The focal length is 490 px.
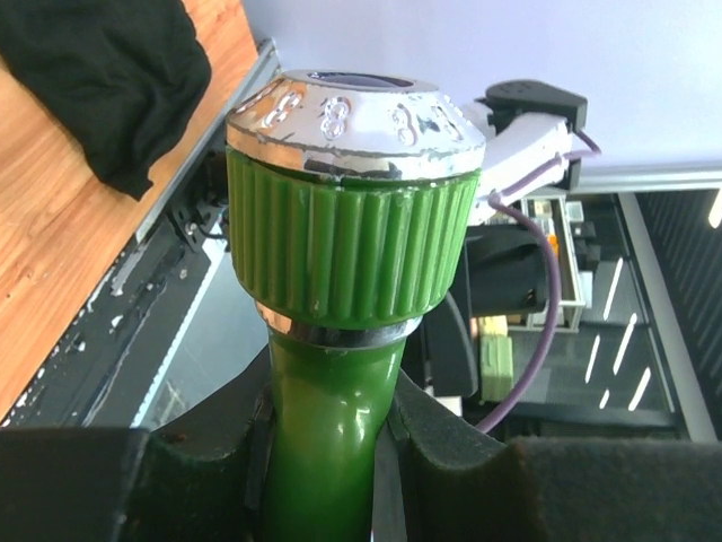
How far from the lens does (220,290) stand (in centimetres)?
60.9

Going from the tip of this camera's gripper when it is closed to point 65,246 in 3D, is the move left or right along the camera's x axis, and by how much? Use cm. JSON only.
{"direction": "left", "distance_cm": 22.6}

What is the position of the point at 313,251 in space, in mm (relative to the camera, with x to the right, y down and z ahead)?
(-7, -3, 70)

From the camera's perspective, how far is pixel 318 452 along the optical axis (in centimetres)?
8.2

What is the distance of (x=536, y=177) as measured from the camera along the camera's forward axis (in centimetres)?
46.3

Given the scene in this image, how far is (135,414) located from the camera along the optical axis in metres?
0.447

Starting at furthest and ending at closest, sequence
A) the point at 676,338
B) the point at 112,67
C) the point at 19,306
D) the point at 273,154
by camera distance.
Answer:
the point at 676,338, the point at 112,67, the point at 19,306, the point at 273,154

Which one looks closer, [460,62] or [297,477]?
[297,477]

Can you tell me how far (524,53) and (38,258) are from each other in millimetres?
690

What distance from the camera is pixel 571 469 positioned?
0.036 m

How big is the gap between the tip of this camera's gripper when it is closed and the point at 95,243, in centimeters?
33.8

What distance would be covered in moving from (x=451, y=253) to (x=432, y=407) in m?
0.027

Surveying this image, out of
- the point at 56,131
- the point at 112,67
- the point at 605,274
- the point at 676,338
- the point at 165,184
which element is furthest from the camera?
the point at 605,274

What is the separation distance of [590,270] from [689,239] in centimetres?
83.8

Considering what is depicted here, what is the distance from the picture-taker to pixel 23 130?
1.098 ft

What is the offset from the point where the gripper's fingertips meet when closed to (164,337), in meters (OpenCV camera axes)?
(-0.193, 0.048, 0.341)

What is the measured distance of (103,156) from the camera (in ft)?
1.305

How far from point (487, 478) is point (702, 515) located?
0.019m

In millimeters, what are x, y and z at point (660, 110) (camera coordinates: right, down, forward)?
(454, -244, 767)

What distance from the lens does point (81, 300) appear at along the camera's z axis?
388 millimetres

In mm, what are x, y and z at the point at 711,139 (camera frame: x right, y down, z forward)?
(545, -205, 790)

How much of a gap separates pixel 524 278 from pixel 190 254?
0.369 m

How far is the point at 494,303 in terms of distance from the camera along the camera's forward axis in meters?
0.319

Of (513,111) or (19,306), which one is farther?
(513,111)

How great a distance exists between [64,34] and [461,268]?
0.330 metres

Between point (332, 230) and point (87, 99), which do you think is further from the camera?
point (87, 99)

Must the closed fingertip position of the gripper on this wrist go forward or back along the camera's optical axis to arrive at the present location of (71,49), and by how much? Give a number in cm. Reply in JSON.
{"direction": "forward", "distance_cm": 19.7}
